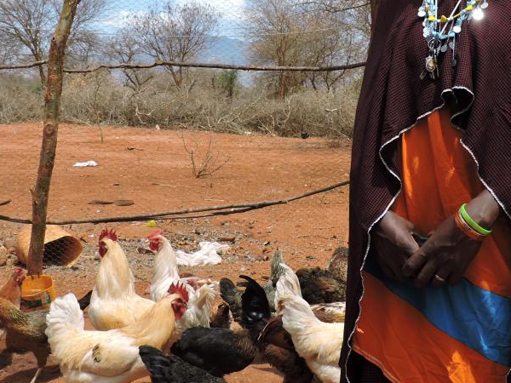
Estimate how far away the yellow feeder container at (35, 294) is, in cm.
455.9
